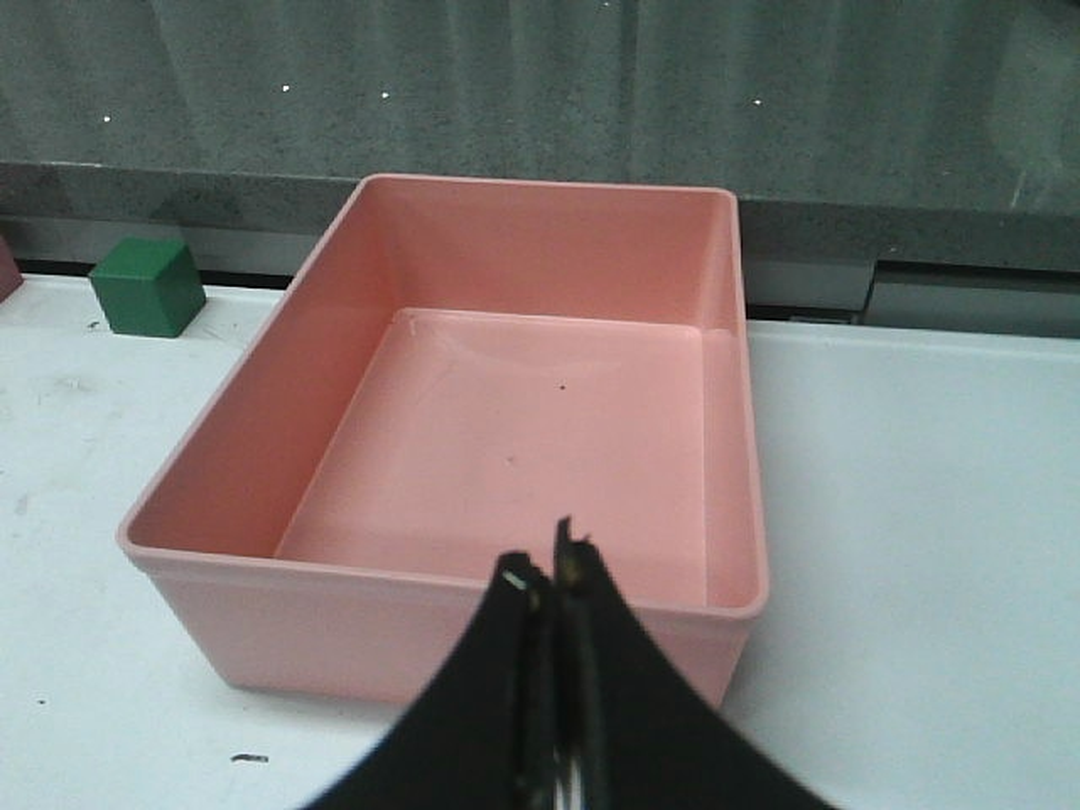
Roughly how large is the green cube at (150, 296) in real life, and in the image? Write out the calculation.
True size ≈ 7.4 cm
Edges: (131, 239), (164, 336)
Size in the image = √((164 − 131)² + (336 − 239)²) = 102 px
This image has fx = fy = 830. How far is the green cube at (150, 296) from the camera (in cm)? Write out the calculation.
Distance = focal length × true size / size in the image = 830 × 7.4 / 102 = 60.2 cm
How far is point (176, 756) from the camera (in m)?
0.355
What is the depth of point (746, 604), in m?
0.295
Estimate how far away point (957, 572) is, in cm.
41.8
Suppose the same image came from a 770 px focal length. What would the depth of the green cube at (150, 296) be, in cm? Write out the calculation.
Distance = focal length × true size / size in the image = 770 × 7.4 / 102 = 55.9 cm
